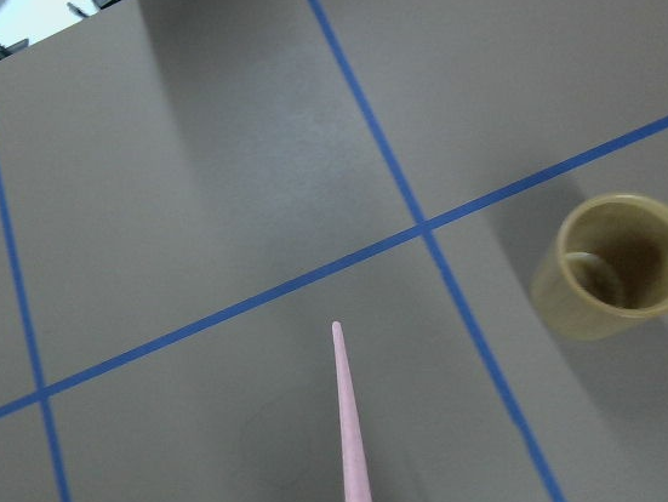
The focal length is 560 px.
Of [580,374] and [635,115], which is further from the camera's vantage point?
[635,115]

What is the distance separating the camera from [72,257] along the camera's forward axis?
1.872 ft

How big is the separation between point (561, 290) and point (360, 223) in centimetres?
18.7

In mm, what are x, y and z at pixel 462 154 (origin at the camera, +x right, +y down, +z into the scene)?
(118, -88, 519)

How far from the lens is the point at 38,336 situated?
556 mm

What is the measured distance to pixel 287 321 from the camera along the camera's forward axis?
1.679 feet

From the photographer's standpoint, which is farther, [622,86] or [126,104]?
[126,104]

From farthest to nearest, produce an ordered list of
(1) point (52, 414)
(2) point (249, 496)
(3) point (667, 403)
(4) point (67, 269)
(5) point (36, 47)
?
1. (5) point (36, 47)
2. (4) point (67, 269)
3. (1) point (52, 414)
4. (2) point (249, 496)
5. (3) point (667, 403)

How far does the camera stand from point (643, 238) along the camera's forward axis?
15.93 inches

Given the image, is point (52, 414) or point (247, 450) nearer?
point (247, 450)

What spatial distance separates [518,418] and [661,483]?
10.9cm

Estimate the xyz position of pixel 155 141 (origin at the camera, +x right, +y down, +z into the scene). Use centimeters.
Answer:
(-18.7, -11.5, 58.5)

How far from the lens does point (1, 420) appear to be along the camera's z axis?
541 millimetres

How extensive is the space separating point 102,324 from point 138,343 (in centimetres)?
4.5

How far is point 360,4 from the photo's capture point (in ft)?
1.897

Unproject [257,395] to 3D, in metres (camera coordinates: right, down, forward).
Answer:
(-0.069, 0.130, 0.501)

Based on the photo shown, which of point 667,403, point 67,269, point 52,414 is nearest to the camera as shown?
point 667,403

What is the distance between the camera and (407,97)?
21.36 inches

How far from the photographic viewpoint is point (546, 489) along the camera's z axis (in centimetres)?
44.0

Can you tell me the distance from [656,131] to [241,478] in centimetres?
46.7

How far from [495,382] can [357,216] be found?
18.9cm

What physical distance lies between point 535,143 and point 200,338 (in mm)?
354

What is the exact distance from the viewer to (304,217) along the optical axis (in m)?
0.533
